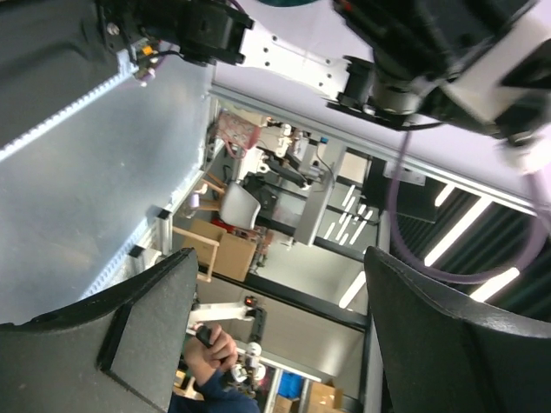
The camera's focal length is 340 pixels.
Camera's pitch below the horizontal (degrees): 3
